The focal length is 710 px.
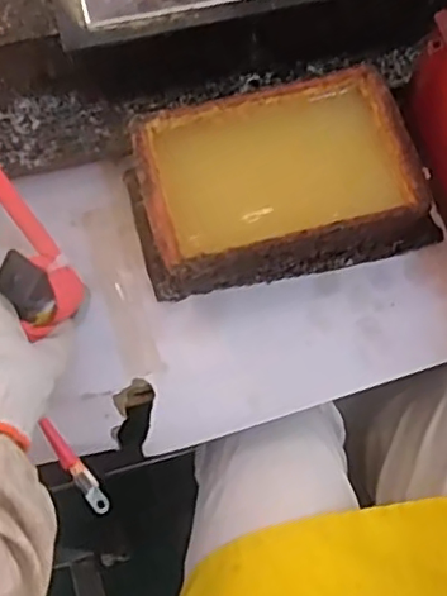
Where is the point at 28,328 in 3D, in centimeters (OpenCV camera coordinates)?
(-13.1, 2.0, 49.0)

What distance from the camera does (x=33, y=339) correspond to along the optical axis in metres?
0.49

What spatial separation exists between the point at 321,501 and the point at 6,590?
266 millimetres

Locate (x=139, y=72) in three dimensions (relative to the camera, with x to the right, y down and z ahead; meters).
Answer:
(-0.067, -0.181, 0.574)

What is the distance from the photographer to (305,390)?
541mm

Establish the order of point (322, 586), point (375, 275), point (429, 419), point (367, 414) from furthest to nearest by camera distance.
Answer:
point (367, 414)
point (429, 419)
point (375, 275)
point (322, 586)

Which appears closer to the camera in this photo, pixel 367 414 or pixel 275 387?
pixel 275 387

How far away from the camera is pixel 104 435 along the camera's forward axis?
54.9 cm

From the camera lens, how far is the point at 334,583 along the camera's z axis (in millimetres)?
504

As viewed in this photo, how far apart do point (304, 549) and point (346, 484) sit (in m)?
0.08

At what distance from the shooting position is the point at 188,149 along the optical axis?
0.54m

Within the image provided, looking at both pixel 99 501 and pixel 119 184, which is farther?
pixel 119 184

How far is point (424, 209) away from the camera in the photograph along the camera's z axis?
19.88 inches

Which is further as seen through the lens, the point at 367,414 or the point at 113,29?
the point at 367,414

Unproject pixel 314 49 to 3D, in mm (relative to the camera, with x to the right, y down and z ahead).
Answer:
(79, -216, 611)

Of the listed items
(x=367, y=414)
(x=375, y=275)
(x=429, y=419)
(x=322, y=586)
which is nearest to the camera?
(x=322, y=586)

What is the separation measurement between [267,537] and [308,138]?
30.6 cm

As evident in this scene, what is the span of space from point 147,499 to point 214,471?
646 millimetres

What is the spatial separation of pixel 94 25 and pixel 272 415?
12.89 inches

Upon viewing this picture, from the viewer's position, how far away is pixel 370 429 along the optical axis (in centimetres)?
67.2

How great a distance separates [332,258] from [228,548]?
9.06 inches

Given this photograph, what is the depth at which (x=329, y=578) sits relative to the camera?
1.655 feet

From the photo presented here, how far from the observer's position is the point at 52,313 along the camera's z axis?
0.50 metres
